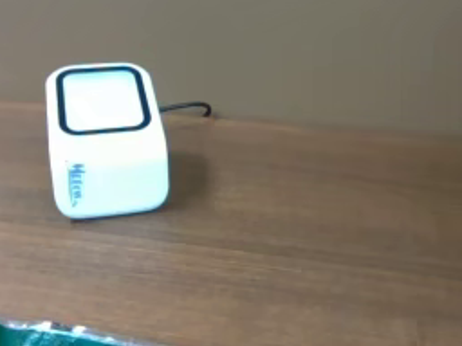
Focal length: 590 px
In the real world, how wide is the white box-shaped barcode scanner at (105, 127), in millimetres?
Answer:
85
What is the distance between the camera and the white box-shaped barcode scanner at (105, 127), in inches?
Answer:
17.9
